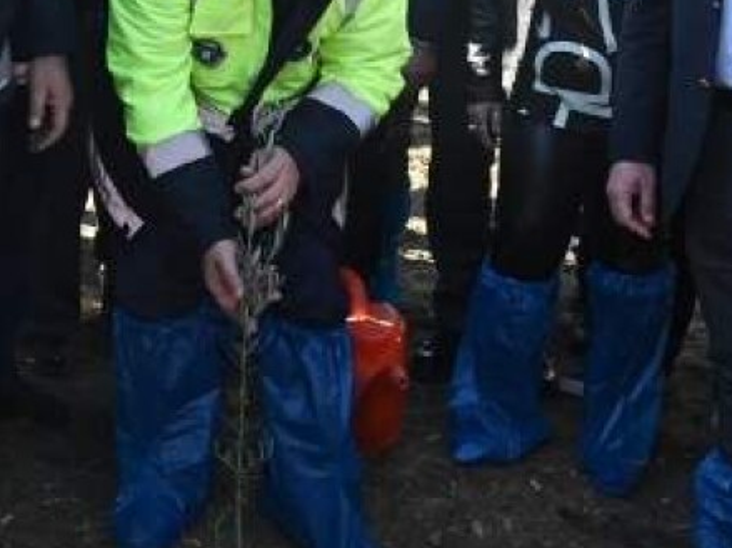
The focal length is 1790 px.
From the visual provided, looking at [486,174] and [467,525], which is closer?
[467,525]

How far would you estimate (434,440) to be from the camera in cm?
503

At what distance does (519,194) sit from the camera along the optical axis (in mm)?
4749

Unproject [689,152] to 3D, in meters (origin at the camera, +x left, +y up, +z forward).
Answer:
(-0.71, 0.27, 3.92)

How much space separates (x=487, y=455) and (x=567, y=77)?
41.2 inches

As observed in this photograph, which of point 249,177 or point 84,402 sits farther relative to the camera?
point 84,402

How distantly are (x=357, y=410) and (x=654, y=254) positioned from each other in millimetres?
889

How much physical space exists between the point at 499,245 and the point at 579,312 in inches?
45.4

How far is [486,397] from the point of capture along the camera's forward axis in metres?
4.93

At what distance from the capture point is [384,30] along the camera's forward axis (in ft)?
14.3

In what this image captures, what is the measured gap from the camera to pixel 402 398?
15.9 ft

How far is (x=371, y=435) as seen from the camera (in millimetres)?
4837

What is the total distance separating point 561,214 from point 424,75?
72 centimetres

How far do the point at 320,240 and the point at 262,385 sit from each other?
0.40 meters

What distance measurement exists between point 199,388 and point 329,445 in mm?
356

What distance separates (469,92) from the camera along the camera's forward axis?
5258mm

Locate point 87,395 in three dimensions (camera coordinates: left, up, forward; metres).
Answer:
(0.80, -0.35, 5.17)

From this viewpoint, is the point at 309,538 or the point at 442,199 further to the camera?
the point at 442,199

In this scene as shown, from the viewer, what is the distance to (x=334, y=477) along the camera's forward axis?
4.38 m

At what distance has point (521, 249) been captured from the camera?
15.7 feet

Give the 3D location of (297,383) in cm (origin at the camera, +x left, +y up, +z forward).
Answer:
(17, -27, 439)
